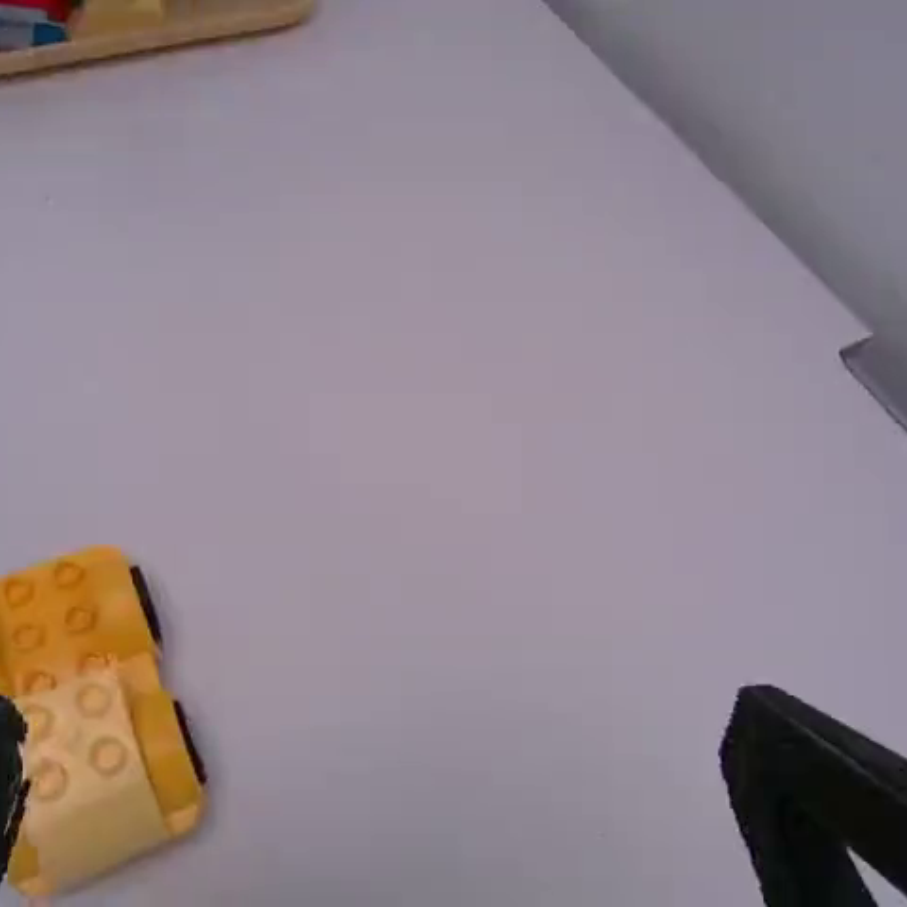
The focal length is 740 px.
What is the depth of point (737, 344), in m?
0.357
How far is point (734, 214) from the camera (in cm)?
40.8
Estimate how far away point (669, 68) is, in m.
0.453
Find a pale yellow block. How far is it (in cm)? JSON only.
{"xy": [95, 817], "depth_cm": 19.4}
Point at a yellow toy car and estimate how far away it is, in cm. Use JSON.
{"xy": [57, 637], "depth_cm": 23.1}
